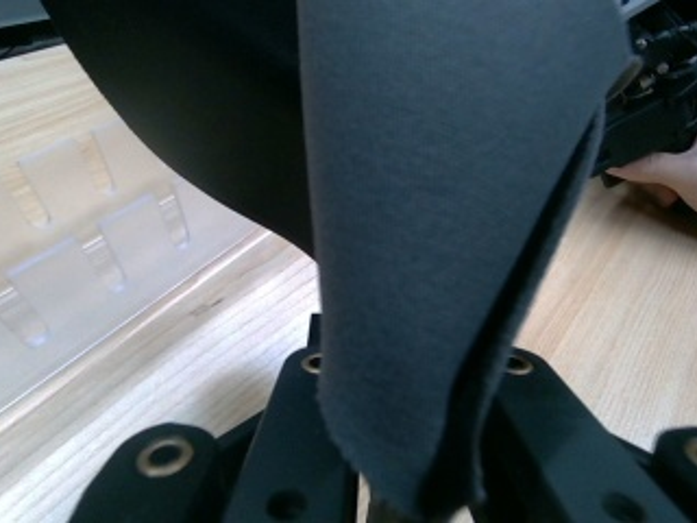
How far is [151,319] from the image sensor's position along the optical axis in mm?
243

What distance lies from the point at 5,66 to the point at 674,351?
0.557 metres

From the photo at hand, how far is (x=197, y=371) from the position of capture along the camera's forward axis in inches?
8.91

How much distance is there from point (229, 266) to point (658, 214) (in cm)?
31.1

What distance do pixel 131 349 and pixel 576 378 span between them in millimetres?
227

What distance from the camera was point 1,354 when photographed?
18.6 centimetres

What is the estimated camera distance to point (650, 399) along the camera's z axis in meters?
0.238

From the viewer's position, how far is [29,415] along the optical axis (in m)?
0.204

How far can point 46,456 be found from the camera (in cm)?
19.3

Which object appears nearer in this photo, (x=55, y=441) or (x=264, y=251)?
(x=55, y=441)

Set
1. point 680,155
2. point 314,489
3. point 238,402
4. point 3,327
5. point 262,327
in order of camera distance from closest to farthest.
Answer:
1. point 314,489
2. point 3,327
3. point 238,402
4. point 262,327
5. point 680,155

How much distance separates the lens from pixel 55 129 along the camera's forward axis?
352 mm

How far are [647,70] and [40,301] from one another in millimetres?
332

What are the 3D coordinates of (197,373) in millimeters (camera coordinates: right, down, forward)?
(-73, 54, 226)

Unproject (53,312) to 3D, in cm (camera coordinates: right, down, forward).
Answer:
(-12.6, 2.2, 19.8)

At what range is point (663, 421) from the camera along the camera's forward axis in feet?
0.757

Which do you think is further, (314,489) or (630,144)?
(630,144)

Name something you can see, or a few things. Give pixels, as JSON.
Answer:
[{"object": "clear plastic tray", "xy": [20, 295]}]
